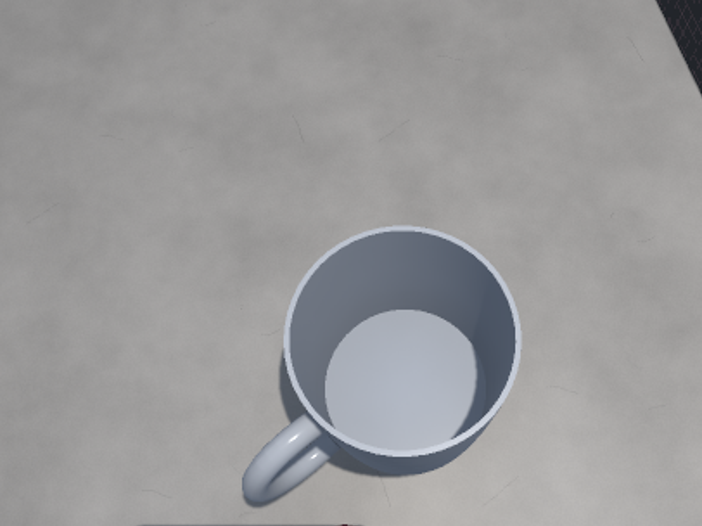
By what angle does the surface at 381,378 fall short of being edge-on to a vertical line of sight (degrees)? About 90 deg
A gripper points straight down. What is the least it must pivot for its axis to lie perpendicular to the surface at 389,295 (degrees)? About 87 deg
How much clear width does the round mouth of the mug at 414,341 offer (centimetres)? About 8.0 centimetres
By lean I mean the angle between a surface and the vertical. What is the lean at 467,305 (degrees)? About 2 deg
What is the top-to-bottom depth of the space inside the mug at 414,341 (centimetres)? About 8.9 centimetres
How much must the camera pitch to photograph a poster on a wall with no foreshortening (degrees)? About 69 deg
